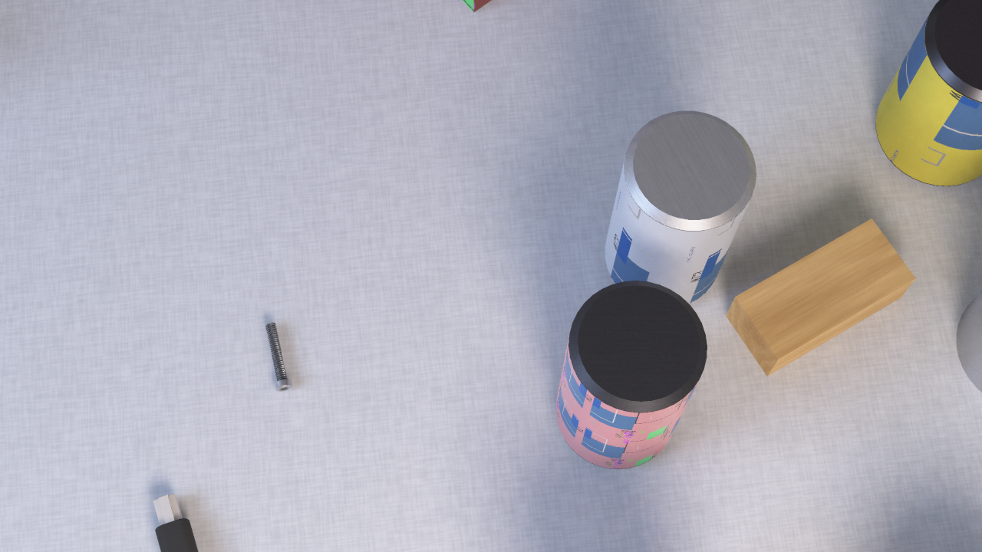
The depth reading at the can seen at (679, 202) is 732 mm.
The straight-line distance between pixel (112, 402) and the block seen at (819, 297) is 391 mm.
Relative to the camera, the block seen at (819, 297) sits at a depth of 812 mm.
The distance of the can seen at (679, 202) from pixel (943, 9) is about 188 mm.
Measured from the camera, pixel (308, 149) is 875 mm away.
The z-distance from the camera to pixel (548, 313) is 840 mm.
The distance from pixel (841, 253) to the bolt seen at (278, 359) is 316 mm.
